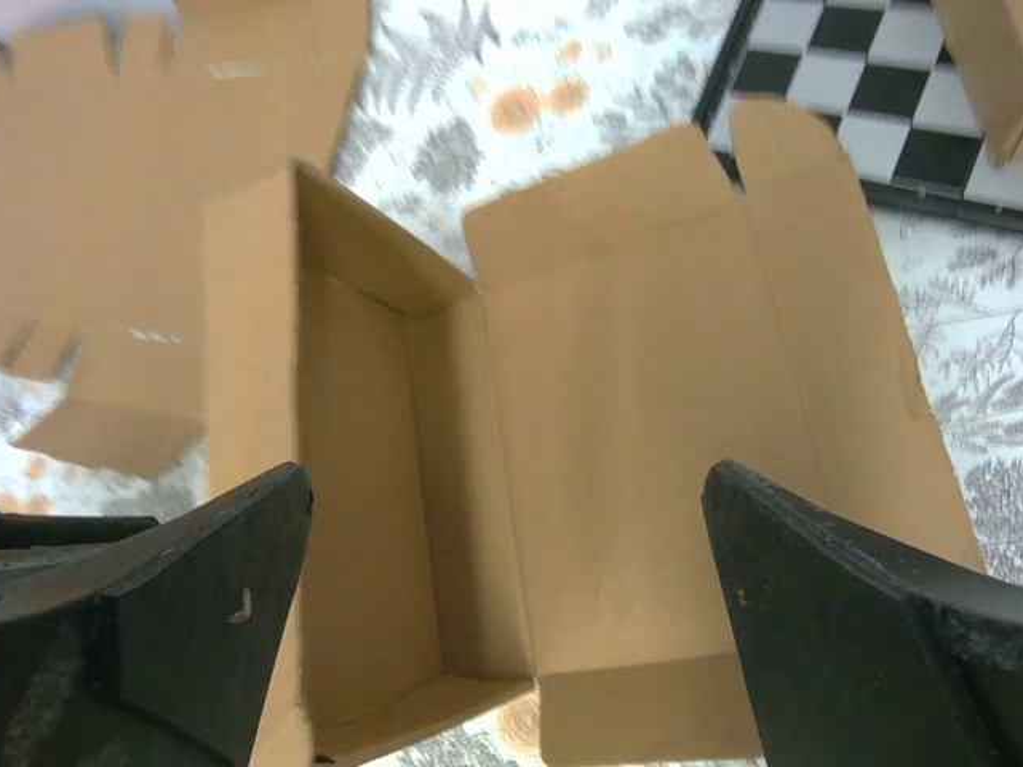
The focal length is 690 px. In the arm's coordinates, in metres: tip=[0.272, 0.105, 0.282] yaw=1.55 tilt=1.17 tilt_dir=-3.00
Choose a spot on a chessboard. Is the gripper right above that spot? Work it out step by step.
Chessboard: at (849, 56)
Where the gripper would land: (686, 540)
Error right in the picture ≈ 0.118 m
Error up in the picture ≈ 0.275 m
Picture right, in the arm's axes = (cos(yaw), sin(yaw)) = (cos(1.55), sin(1.55)) = (0.021, 1.000)
Picture up, in the arm's axes = (-sin(yaw), cos(yaw)) = (-1.000, 0.021)
Move = error right * picture right + error up * picture up = 0.118 * (0.021, 1.000) + 0.275 * (-1.000, 0.021) = (-0.273, 0.124) m
New position = tip + move = (0.272, 0.105) + (-0.273, 0.124) = (-0.001, 0.229) m
Length of the move = sqrt((-0.273)^2 + 0.124^2) = 0.300 m
Lined up (within 0.02 m)? 0.300 >= 0.02, so no
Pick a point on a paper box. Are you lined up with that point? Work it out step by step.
Paper box: at (510, 414)
Where the gripper would land: (686, 540)
Error right in the picture ≈ -0.106 m
Error up in the picture ≈ 0.083 m
Picture right, in the arm's axes = (cos(yaw), sin(yaw)) = (cos(1.55), sin(1.55)) = (0.021, 1.000)
Picture up, in the arm's axes = (-sin(yaw), cos(yaw)) = (-1.000, 0.021)
Move = error right * picture right + error up * picture up = -0.106 * (0.021, 1.000) + 0.083 * (-1.000, 0.021) = (-0.085, -0.104) m
New position = tip + move = (0.272, 0.105) + (-0.085, -0.104) = (0.187, 0.001) m
Length of the move = sqrt((-0.085)^2 + (-0.104)^2) = 0.134 m
Lined up (within 0.02 m)? 0.134 >= 0.02, so no
